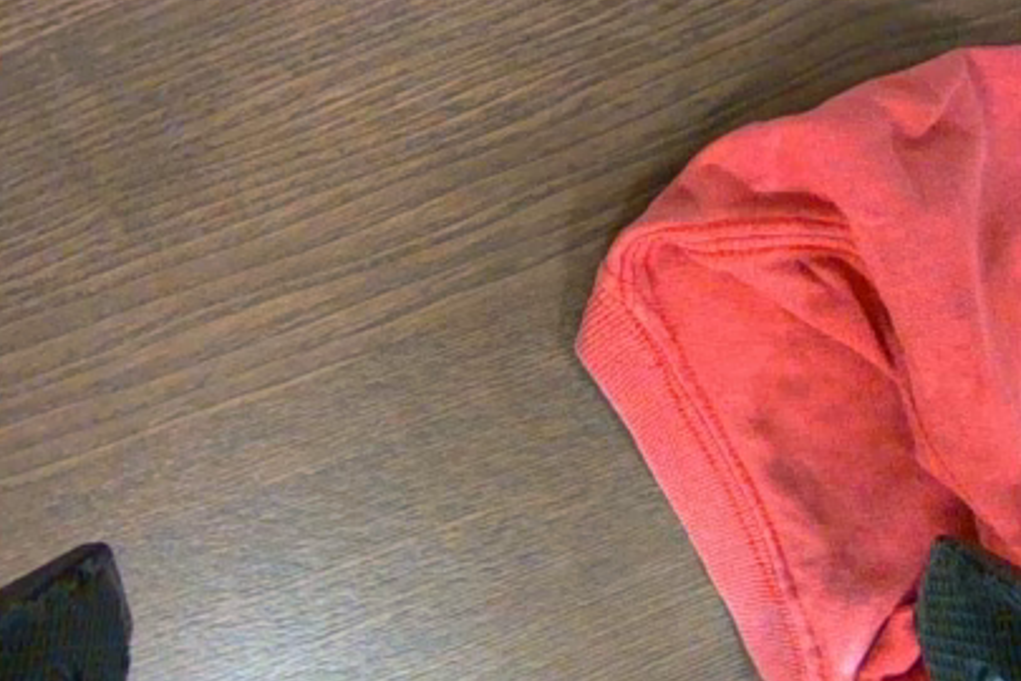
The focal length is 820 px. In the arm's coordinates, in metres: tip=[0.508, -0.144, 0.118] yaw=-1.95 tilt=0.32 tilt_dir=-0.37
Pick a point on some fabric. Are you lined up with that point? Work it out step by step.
Fabric: pixel (961, 319)
Spot straight below the gripper: (526, 359)
Offset right in the image ≈ 0.102 m
Offset up in the image ≈ 0.016 m
Image right, in the arm's axes = (cos(yaw), sin(yaw)) = (cos(-1.95), sin(-1.95)) = (-0.370, -0.929)
Image up, in the arm's axes = (-sin(yaw), cos(yaw)) = (0.929, -0.370)
Move = offset right × image right + offset up × image up = 0.102 × (-0.370, -0.929) + 0.016 × (0.929, -0.370) = (-0.023, -0.101) m
Goal = tip + move = (0.508, -0.144) + (-0.023, -0.101) = (0.485, -0.245) m
Distance to move = √((-0.023)² + (-0.101)²) = 0.104 m
Lined up (within 0.02 m)? 0.104 ≥ 0.02, so no
